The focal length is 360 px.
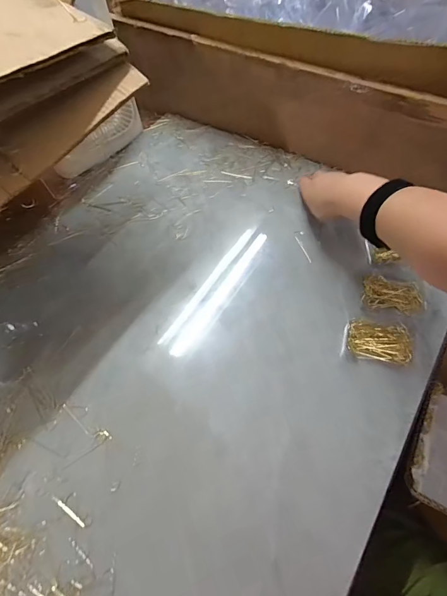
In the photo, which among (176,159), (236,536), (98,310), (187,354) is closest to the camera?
(236,536)

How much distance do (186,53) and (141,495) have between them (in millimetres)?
665

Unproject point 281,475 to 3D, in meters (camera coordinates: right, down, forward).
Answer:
(0.061, 0.187, 0.379)

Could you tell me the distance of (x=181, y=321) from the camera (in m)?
0.490

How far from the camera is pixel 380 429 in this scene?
15.64 inches

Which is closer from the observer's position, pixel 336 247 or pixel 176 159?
pixel 336 247

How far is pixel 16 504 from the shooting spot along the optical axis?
0.378 m

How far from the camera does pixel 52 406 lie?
0.429 m

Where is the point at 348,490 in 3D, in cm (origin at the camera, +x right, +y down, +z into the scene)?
(12.6, 19.4, 36.5)

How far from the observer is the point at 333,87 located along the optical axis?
1.692 feet

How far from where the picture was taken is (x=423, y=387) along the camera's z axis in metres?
0.414

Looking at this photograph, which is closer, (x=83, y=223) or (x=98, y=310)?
(x=98, y=310)

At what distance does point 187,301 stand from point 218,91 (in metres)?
0.397

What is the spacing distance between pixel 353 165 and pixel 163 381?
1.503ft

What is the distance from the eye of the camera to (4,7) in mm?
378

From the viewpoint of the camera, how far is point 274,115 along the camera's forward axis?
613 millimetres

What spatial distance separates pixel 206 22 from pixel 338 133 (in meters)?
0.268

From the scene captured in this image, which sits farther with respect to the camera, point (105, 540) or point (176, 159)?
point (176, 159)

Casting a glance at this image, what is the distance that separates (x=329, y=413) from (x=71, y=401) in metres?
0.303

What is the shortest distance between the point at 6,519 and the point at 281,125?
0.663 m

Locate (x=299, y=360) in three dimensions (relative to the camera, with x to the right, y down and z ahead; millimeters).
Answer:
(93, 77, 441)

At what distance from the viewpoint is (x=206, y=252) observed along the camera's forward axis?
544 mm

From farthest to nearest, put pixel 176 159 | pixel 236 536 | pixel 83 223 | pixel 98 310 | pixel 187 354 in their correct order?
pixel 176 159 → pixel 83 223 → pixel 98 310 → pixel 187 354 → pixel 236 536
